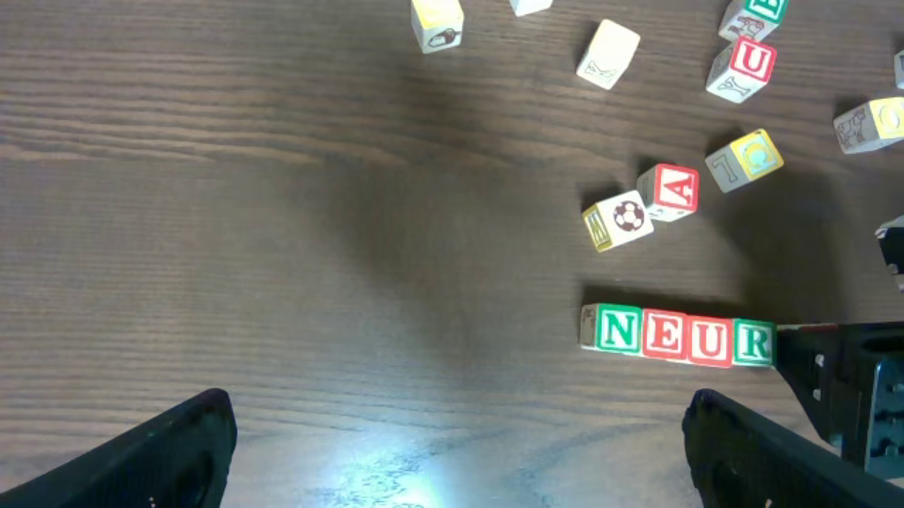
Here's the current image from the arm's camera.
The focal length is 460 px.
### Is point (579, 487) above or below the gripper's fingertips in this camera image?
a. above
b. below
b. below

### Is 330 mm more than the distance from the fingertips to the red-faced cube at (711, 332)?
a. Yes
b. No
a. Yes

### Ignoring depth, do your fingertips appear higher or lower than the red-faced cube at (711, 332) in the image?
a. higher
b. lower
b. lower

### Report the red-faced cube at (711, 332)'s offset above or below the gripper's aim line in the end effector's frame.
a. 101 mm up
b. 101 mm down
b. 101 mm down

